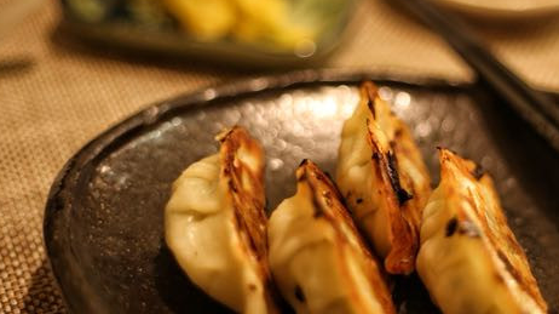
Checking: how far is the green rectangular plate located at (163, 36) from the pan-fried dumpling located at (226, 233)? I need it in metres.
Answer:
Estimated: 0.173m.
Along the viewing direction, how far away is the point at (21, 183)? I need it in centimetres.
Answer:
48.8cm, roughly.
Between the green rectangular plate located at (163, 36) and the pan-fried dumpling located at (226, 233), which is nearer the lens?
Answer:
The pan-fried dumpling is the nearer one.
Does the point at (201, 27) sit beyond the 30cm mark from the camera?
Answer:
yes
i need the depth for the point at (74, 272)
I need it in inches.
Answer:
Looks like 15.4in.
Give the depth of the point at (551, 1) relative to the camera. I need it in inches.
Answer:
Looks like 23.7in.
